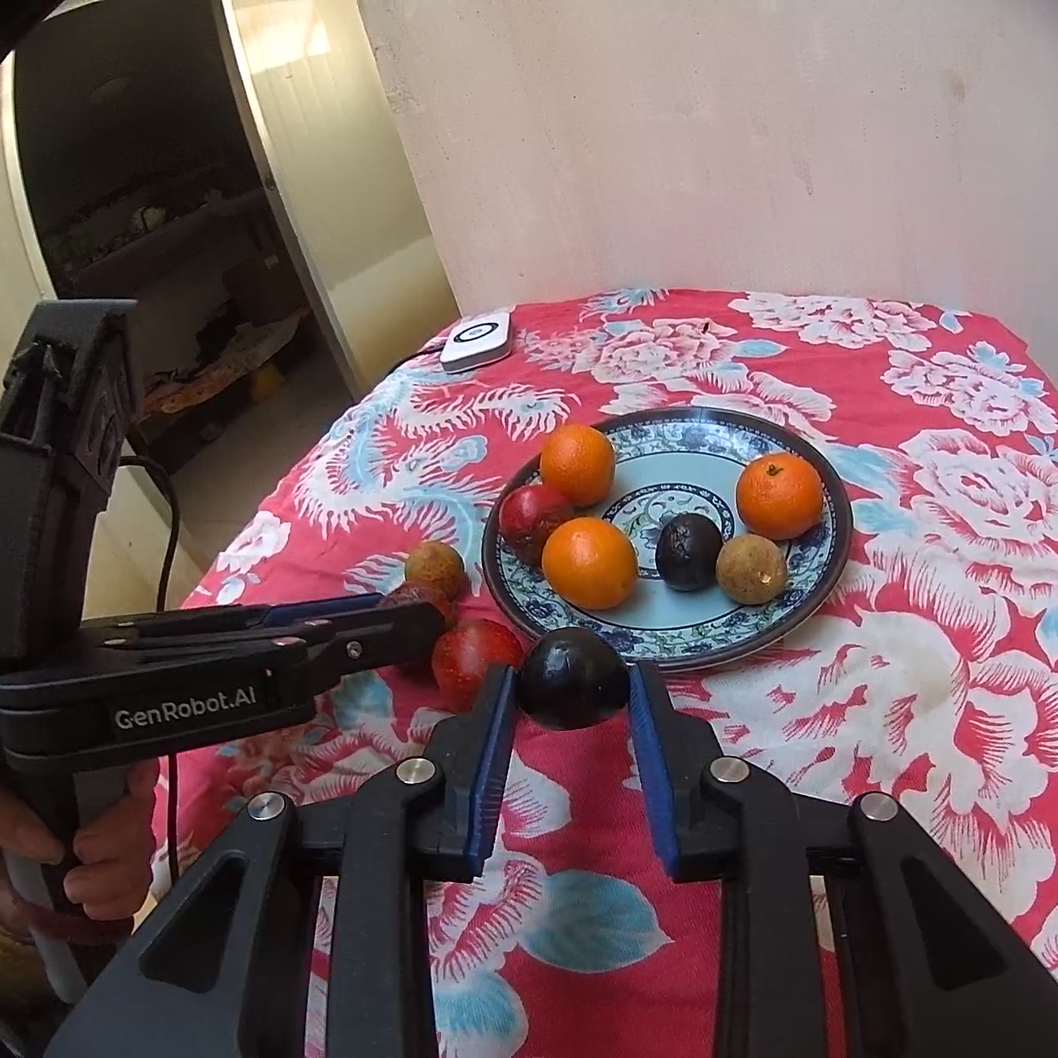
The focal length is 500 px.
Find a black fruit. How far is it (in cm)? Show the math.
Position in the image: (573, 678)
Opposite edges: (573, 627), (573, 729)
Span in the image = 729 - 627 = 102 px
True span ≈ 2.5 cm
Depth = focal length · true span / span in the image = 500 · 2.5 / 102 = 12.3 cm
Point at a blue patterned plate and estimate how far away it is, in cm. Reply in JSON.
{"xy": [828, 587], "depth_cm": 15.0}
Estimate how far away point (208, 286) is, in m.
2.34
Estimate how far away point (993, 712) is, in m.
0.11
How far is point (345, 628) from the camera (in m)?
0.14
